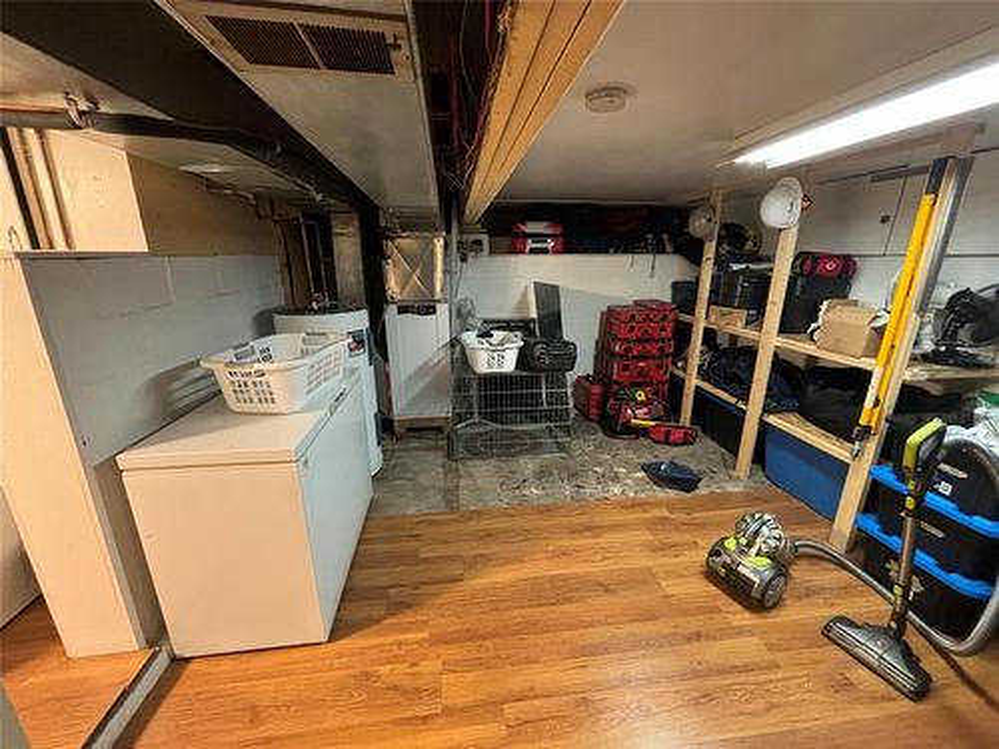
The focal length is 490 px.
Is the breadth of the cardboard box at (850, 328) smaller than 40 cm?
yes
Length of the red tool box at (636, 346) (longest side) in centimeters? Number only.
56
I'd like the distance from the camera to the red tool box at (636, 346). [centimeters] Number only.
369
